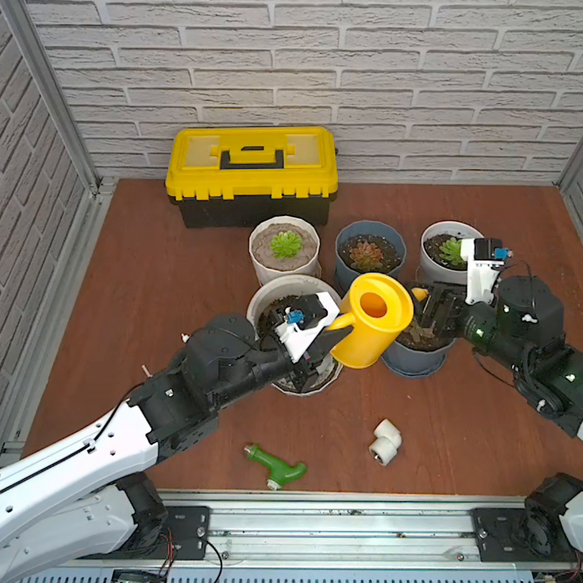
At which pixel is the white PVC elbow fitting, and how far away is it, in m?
(387, 439), 0.821 m
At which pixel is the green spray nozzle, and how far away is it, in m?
(279, 473), 0.799 m
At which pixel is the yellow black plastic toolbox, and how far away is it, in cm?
(219, 177), 101.7 cm
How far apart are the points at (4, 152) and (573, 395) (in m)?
0.971
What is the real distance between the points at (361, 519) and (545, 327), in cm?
45.6
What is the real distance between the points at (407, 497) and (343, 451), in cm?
12.2
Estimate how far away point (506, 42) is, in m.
0.982
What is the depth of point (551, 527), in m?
0.654
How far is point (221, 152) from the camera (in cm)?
104.4
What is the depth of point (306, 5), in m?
0.921
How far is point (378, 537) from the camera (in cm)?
76.5
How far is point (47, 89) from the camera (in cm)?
102.9
